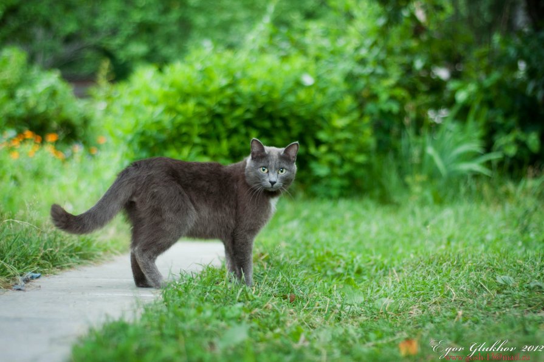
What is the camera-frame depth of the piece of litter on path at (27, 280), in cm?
303.5
